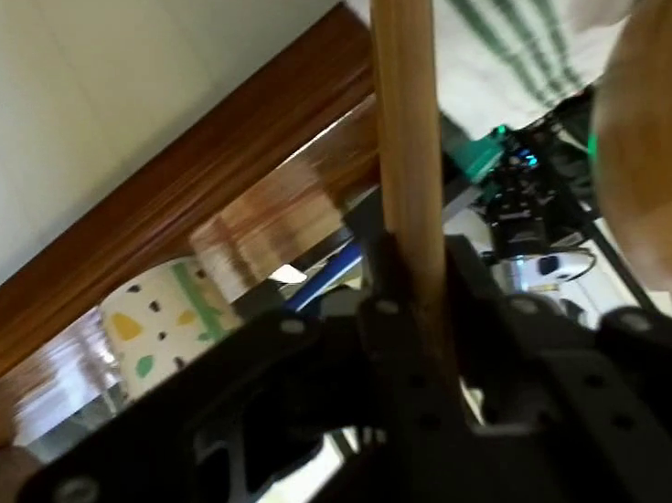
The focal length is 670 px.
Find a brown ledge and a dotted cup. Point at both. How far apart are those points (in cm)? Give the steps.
Brown ledge: pixel (148, 209), depth ≈ 31.4 cm
Dotted cup: pixel (158, 319), depth ≈ 33.4 cm
Difference in the image plane ≈ 5.6 cm
Depth difference = 33.4 - 31.4 = 2.0 cm
Distance = √(difference in the image plane² + depth difference²) = √(5.6² + 2.0²) = 5.9 cm
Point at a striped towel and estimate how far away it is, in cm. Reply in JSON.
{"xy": [515, 1], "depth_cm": 26.7}
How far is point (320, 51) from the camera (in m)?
0.278
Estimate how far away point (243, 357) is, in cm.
11.0
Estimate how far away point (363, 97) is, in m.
0.279
